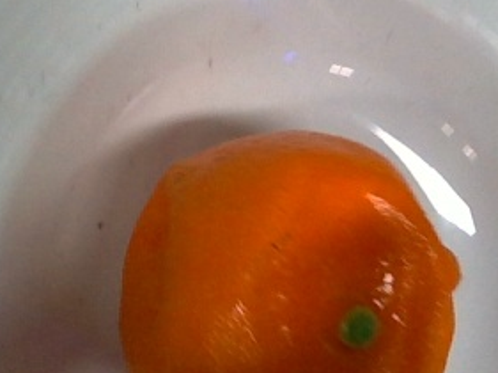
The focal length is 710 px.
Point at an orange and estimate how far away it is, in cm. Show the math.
Pixel: (291, 276)
Opposite edges: (126, 259), (447, 351)
Size in the image = √((447 - 126)² + (351 - 259)²) = 334 px
True size ≈ 6.2 cm
Depth = focal length × true size / size in the image = 710 × 6.2 / 334 = 13.2 cm
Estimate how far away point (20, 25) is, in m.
0.141
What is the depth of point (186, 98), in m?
0.170
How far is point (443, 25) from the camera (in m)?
0.186
